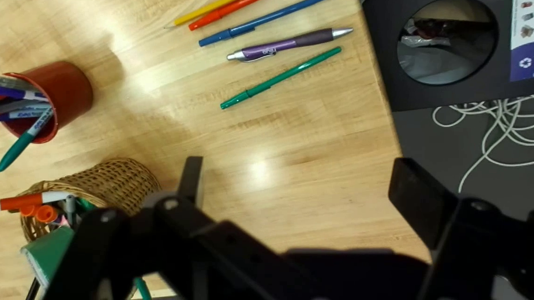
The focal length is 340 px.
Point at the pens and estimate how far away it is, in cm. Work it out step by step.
Pixel: (284, 46)
Edges: (227, 59), (353, 29)
Apparent size = √((353 - 227)² + (59 - 29)²) = 130 px
Actual size ≈ 13.7 cm
Depth = focal length · actual size / apparent size = 340 · 13.7 / 130 = 35.8 cm
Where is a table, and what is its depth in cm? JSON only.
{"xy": [291, 151], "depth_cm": 43.6}
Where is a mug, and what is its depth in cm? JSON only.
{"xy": [68, 90], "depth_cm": 42.1}
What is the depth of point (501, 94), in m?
0.773
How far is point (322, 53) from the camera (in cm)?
37.2
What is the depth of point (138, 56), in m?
0.429
